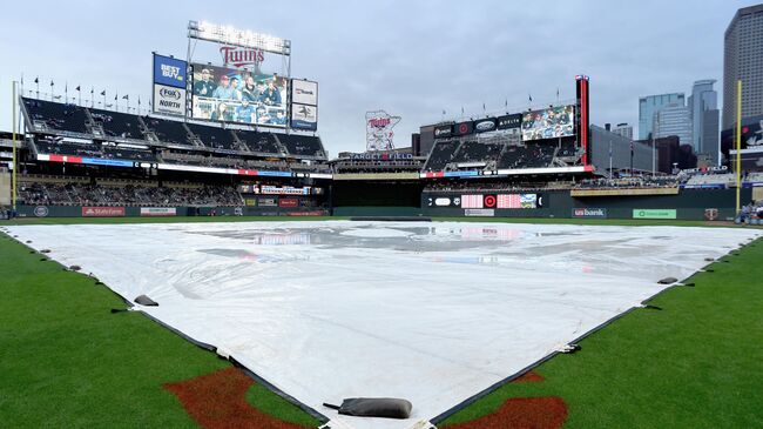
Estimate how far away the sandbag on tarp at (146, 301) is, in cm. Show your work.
Endpoints: (135, 298), (158, 305)
Real size: about 39.3 cm
Size in pixels = sqrt((158 - 135)^2 + (305 - 298)^2) = 24 px
Focal length: about 430 px
Distance = focal length * real size / size in pixels = 430 * 39.3 / 24 = 704.1 cm
